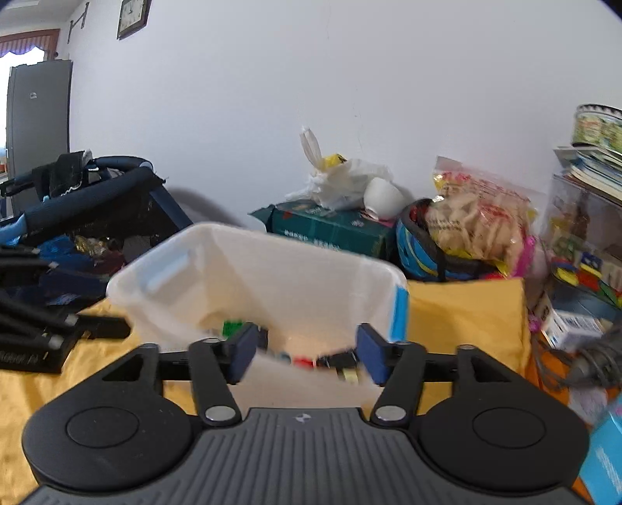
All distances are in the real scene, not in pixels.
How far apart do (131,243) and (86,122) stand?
1.21m

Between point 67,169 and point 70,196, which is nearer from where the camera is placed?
point 70,196

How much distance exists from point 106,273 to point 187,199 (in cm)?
43.8

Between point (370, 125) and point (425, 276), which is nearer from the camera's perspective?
point (425, 276)

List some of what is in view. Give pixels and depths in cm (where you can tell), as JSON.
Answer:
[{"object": "bin", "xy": [272, 279], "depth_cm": 34.6}, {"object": "green block", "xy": [233, 326]}, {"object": "white plastic bag", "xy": [342, 182], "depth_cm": 58.2}, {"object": "green box", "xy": [331, 229], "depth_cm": 55.8}, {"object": "snack bag", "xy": [478, 221], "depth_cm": 42.9}, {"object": "blue helmet", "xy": [412, 248], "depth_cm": 49.7}]

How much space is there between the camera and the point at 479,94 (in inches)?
18.13

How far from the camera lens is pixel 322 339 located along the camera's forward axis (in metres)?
0.36

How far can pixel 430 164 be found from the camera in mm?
581

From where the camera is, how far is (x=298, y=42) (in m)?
0.60

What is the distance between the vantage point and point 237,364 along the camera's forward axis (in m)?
0.09

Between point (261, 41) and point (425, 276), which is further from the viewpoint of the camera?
point (261, 41)

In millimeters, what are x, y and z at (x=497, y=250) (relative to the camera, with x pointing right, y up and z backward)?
(321, 19, -419)

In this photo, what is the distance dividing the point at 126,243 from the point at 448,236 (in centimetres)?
96.5

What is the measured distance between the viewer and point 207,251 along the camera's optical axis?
1.143 feet

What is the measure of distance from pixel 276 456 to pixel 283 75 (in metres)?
0.81

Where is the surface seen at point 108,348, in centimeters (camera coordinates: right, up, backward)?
(-25.4, -11.0, -29.1)

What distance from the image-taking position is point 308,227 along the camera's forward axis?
580 millimetres

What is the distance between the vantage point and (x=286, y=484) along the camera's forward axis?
0.04 meters
